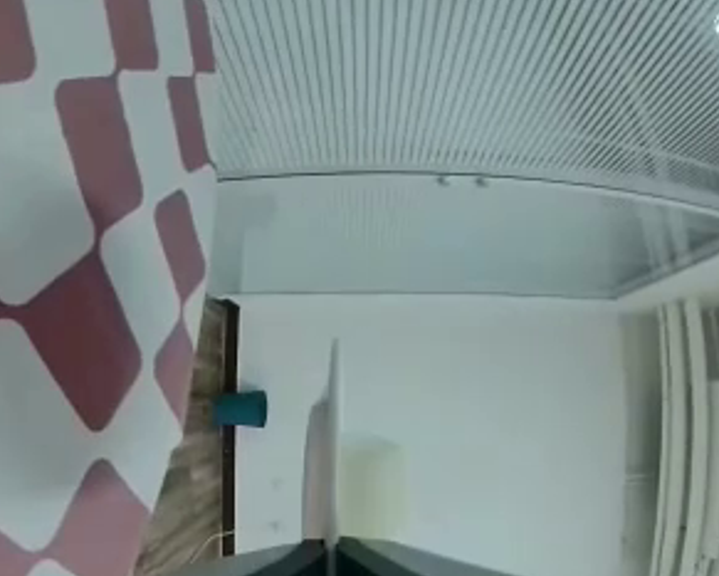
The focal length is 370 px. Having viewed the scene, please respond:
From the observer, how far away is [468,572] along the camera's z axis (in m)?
0.070

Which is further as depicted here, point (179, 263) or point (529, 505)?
point (529, 505)

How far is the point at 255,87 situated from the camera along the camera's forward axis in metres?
0.697

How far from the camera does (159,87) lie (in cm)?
25.8

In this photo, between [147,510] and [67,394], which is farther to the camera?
[147,510]

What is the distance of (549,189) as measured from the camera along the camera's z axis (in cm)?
104.4

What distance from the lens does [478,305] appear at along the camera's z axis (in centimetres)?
217.0

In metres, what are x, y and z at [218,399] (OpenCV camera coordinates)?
(-0.817, 0.629, 1.989)

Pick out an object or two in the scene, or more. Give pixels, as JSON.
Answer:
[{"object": "plate", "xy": [334, 451]}]

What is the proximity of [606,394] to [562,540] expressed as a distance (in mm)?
975

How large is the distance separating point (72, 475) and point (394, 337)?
2.036 metres

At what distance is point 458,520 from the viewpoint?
1.894 m

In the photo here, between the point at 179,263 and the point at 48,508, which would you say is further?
the point at 179,263

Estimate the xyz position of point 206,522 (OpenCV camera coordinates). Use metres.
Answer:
(-0.848, 1.277, 1.685)

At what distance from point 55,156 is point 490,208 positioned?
46.36 inches

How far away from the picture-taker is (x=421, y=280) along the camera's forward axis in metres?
1.873

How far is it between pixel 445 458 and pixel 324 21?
209.0cm

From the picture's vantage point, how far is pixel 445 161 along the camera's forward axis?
3.117ft
